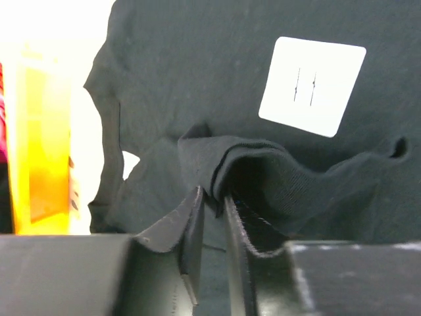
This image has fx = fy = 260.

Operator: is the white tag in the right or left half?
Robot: right
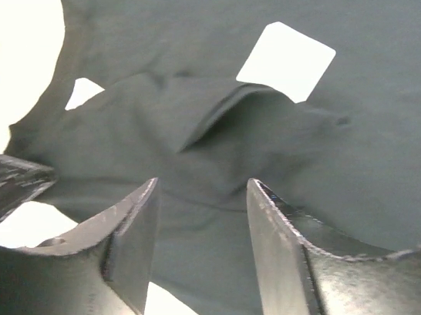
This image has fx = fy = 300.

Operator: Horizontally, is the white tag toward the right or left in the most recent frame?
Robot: right
